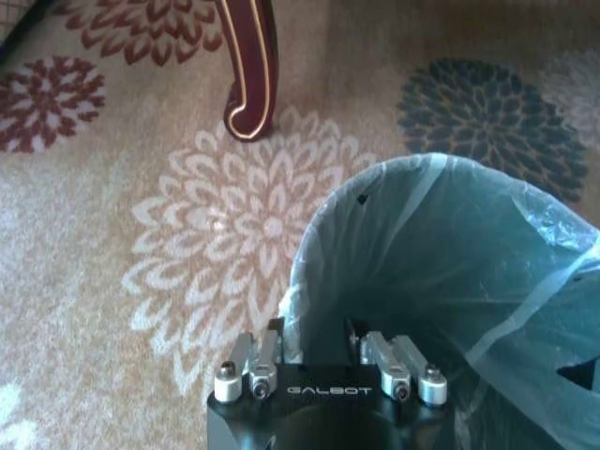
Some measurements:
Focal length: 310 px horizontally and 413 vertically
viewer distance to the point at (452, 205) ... 22.0 cm
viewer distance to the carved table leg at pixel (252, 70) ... 54.1 cm
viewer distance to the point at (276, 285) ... 49.7 cm
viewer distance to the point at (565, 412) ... 21.5 cm
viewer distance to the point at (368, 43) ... 79.1 cm
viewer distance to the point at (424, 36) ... 81.0 cm
